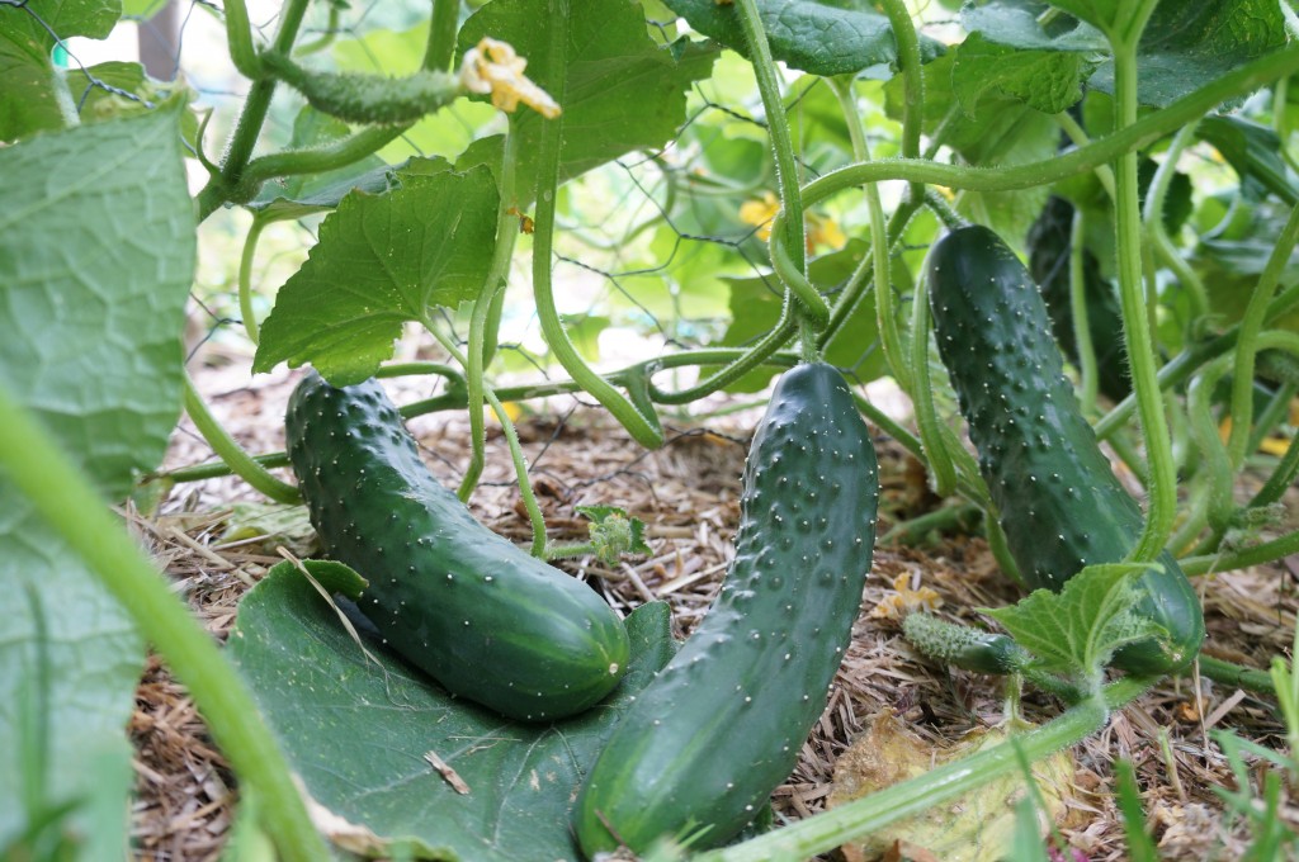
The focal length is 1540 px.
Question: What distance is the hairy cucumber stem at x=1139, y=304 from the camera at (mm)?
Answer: about 497 millimetres

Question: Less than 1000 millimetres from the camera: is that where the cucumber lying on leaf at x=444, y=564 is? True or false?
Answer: true

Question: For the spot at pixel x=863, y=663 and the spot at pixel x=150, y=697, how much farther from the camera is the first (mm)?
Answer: about 108 millimetres

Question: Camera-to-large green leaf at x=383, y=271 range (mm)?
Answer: about 527 millimetres

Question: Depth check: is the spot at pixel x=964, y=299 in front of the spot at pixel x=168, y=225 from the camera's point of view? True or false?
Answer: false

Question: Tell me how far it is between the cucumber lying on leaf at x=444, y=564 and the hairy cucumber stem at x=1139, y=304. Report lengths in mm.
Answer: about 242 millimetres

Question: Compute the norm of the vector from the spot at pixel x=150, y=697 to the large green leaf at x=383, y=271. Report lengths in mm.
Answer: about 163 millimetres

